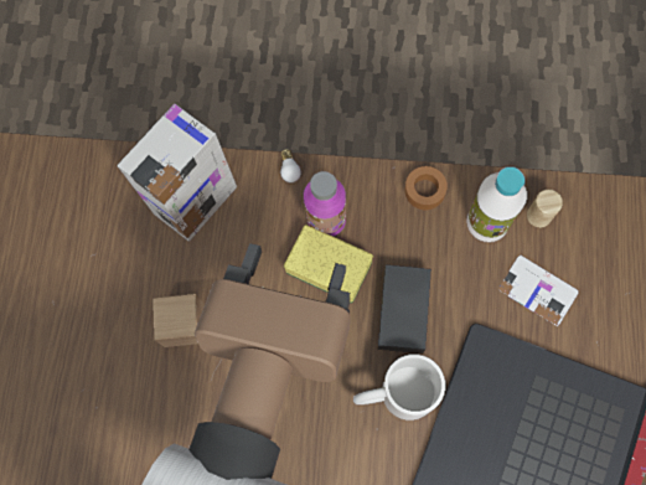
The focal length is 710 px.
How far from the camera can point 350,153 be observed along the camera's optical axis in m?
1.746

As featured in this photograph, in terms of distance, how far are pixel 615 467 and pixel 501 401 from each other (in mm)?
150

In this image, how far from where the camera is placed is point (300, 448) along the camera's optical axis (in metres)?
0.827

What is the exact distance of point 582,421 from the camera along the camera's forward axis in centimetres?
81.1

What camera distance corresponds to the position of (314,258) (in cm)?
86.7

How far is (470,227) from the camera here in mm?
896

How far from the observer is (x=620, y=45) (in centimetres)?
181.3

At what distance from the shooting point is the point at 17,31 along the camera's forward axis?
188.8 centimetres

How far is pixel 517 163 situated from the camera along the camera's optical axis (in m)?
1.721

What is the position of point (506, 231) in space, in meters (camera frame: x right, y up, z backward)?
(0.232, 0.014, -0.883)

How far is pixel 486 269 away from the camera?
0.887 metres

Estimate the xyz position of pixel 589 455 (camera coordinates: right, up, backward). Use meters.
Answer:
(0.312, -0.249, -0.798)

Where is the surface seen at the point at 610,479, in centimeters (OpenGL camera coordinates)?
(33.4, -27.4, -79.0)
